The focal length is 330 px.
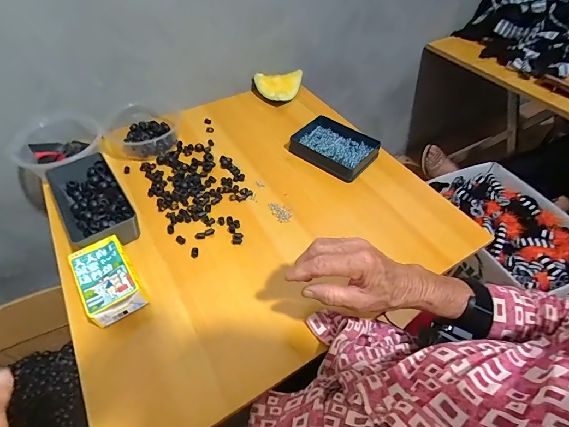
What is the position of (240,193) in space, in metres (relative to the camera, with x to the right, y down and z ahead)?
(-0.077, -0.035, 0.572)

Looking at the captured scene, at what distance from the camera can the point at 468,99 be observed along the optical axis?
1.270 m

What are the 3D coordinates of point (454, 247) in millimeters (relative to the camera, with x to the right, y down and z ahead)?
(270, 53, 519)

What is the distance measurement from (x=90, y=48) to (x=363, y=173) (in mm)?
545

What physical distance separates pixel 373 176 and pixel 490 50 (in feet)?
2.352

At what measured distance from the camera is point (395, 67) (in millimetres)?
1255

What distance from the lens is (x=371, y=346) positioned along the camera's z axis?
0.406 metres

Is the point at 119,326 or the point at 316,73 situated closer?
the point at 119,326

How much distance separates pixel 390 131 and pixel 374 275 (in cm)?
129.8

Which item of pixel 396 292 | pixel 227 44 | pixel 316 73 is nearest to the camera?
pixel 396 292

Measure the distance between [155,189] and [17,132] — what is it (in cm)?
31.8

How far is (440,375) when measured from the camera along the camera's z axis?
0.906ft

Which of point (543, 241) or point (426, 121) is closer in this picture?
point (543, 241)

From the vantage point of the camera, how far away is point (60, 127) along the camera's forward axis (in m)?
0.655

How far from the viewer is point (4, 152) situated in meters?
0.636

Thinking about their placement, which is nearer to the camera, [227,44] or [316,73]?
[227,44]

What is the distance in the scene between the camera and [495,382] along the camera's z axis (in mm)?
255

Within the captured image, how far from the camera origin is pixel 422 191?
59.8 cm

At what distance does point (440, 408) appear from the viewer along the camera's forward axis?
0.246 metres

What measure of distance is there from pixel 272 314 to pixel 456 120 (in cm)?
132.3

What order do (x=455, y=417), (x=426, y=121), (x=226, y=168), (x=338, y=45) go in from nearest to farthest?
1. (x=455, y=417)
2. (x=226, y=168)
3. (x=338, y=45)
4. (x=426, y=121)

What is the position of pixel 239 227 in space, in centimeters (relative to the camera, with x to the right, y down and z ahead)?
(-7.1, 2.2, 52.4)

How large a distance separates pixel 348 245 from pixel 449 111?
125.2 centimetres
